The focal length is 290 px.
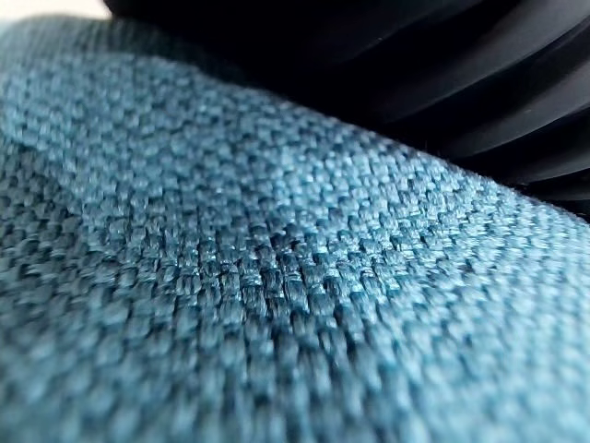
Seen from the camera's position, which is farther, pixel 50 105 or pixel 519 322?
pixel 50 105

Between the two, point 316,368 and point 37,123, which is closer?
point 316,368

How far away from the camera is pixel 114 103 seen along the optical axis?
0.073 meters

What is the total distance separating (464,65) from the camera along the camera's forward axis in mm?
98

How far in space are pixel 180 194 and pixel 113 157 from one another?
1.6cm

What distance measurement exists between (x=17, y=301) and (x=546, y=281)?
0.322 ft

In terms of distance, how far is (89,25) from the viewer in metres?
0.084

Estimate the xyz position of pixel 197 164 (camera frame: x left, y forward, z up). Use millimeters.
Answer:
(23, 64, 16)

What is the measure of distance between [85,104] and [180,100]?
0.103ft

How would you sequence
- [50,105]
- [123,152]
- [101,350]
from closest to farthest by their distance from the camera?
[101,350] < [123,152] < [50,105]

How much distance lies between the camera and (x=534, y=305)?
58 mm

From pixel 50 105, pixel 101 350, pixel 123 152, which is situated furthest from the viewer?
pixel 50 105

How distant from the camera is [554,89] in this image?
3.80 inches

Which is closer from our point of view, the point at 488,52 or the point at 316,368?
the point at 316,368

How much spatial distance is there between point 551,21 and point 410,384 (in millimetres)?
115

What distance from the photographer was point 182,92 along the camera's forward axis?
0.074 metres

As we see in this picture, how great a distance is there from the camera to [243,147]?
0.068 meters

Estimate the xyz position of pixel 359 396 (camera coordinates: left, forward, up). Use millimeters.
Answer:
(-9, 43, -23)

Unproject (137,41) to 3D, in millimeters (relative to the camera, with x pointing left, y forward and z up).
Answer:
(47, 84, 57)

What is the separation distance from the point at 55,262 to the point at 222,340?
0.100 feet

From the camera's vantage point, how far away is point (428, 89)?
9.8cm

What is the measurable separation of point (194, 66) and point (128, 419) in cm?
8.2

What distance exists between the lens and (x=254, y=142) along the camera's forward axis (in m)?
0.069
